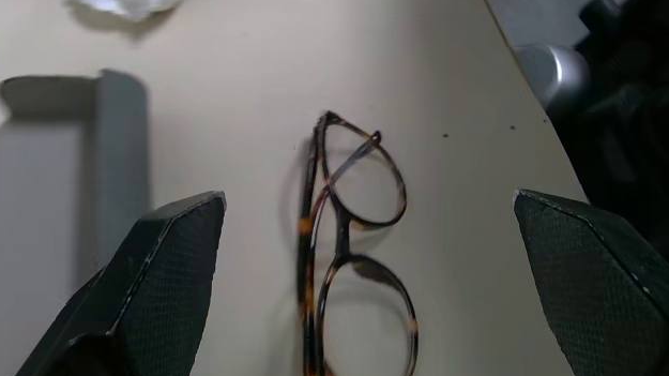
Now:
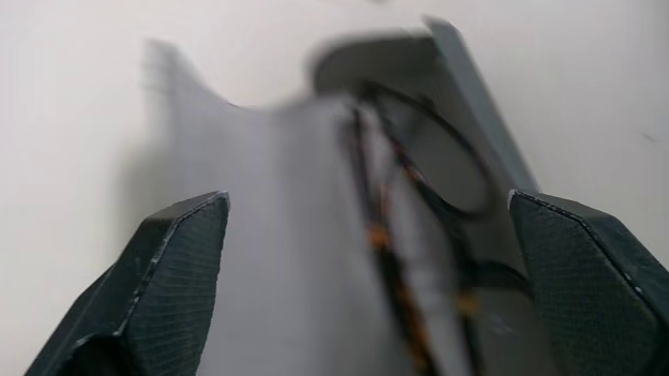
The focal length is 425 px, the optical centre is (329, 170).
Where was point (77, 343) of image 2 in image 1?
on the gripper
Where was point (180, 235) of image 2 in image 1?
on the gripper
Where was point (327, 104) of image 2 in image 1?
[65, 131]
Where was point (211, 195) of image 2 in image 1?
on the gripper
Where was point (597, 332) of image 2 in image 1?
on the gripper
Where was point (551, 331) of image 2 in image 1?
on the gripper
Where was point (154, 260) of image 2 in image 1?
on the gripper
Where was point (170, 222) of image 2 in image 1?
on the gripper
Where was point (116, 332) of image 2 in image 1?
on the gripper
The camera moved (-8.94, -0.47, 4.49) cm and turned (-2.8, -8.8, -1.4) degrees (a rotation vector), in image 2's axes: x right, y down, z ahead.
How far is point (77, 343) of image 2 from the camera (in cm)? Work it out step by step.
In image 1: it moves with the camera, so can't triangulate
Estimated depth: about 5.5 cm
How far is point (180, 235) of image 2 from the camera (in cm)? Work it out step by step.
In image 1: it moves with the camera, so can't triangulate
Estimated depth: about 7.5 cm
